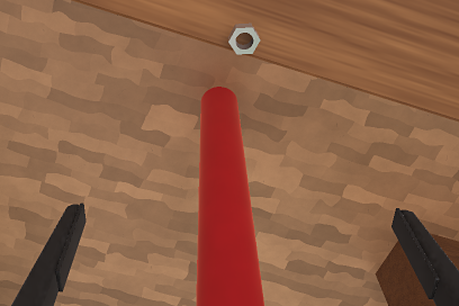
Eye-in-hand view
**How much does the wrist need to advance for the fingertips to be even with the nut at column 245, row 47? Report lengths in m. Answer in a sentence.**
In the pointing direction, the distance still to close between the jaws and the nut at column 245, row 47 is 0.115m.

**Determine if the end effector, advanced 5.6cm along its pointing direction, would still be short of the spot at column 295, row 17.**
Yep.

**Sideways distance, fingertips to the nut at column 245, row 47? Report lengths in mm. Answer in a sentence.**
The arm's lateral step to align the jaws with the nut at column 245, row 47 is 11mm to the right.

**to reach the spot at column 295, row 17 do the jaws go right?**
Yep.

